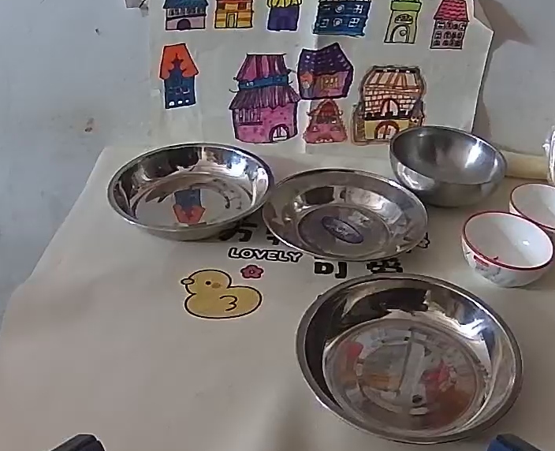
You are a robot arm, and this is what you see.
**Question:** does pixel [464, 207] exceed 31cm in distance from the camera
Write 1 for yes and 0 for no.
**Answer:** 1

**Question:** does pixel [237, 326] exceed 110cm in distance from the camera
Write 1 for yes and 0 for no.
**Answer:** 0

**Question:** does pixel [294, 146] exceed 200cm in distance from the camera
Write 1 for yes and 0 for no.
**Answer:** 0

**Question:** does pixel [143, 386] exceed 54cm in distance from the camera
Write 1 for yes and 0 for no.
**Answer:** 0

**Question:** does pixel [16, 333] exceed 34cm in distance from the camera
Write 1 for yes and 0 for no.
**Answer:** 1

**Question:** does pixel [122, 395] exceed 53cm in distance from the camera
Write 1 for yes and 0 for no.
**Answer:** 0

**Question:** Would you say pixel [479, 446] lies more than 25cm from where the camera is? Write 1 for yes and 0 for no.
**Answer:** 1

